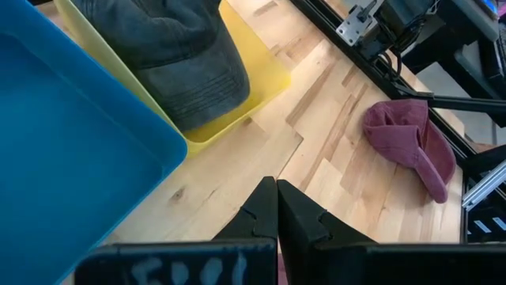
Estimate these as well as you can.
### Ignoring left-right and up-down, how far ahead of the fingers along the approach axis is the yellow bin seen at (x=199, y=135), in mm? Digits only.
236

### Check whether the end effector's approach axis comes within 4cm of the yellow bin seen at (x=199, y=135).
No

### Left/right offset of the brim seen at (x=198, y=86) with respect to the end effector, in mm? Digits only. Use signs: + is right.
-80

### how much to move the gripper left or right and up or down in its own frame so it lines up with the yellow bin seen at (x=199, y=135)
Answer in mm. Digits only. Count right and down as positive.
[-87, 51]

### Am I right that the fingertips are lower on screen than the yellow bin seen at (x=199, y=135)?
Yes

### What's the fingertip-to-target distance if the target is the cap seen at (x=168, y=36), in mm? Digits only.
255

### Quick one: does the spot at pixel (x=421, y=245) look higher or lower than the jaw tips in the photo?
Lower

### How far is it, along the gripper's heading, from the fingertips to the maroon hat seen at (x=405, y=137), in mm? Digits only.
318

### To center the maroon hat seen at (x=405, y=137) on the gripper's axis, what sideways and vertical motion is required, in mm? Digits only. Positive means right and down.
[245, 80]

